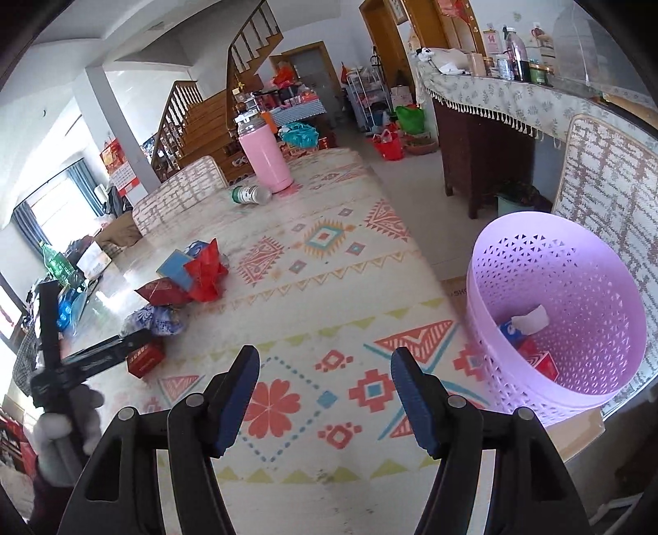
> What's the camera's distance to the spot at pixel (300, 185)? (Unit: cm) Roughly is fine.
49 cm.
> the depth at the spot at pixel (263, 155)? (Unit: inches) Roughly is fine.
17 in.
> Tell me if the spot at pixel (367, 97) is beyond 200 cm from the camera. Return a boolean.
True
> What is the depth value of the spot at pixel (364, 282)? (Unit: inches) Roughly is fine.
10 in.
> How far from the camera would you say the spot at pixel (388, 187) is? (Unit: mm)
1944 mm.
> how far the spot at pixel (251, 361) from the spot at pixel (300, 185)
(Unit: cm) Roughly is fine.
45 cm.
